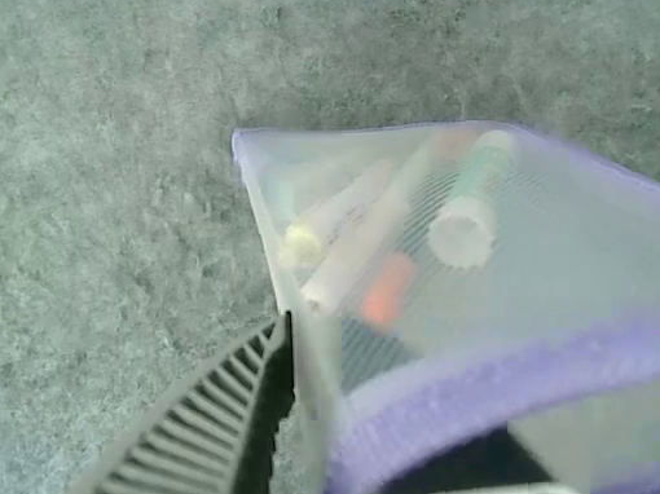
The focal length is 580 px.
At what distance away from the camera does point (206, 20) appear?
276 millimetres

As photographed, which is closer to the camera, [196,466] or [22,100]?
[196,466]

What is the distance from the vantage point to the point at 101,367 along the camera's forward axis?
277mm

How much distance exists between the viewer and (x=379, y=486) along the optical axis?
0.280 feet

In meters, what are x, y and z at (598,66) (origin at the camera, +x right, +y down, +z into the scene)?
(0.130, -0.088, 0.281)

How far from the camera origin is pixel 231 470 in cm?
8.6

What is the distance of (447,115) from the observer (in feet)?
0.917

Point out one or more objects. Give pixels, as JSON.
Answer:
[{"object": "purple zipper band", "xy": [536, 376]}]

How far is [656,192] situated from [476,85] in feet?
0.318

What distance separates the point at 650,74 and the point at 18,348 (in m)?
0.328

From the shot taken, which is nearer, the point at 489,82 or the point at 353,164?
the point at 353,164

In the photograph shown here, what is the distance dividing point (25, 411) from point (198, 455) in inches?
8.97

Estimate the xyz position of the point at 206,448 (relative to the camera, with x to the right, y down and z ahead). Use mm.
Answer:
(-19, 31, 91)

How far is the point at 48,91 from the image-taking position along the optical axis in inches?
10.81

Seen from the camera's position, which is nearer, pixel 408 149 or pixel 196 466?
pixel 196 466

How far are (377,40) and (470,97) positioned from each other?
5.2cm

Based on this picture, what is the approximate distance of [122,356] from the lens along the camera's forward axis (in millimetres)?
277

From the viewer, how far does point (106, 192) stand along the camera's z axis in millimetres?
276
